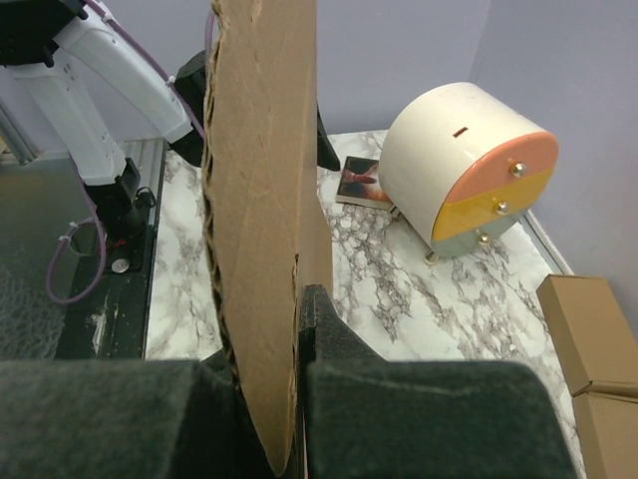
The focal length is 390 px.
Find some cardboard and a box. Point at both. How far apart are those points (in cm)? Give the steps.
Cardboard: pixel (596, 348), depth ≈ 55.4 cm
Box: pixel (605, 418), depth ≈ 50.9 cm
Gap in the image plane ≈ 8.2 cm
Depth gap = 55.4 - 50.9 = 4.5 cm
Total distance = sqrt(gap in the image plane^2 + depth gap^2) = sqrt(8.2^2 + 4.5^2) = 9.4 cm
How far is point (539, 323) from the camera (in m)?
0.635
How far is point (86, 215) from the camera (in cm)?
76.8
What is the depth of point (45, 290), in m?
0.654
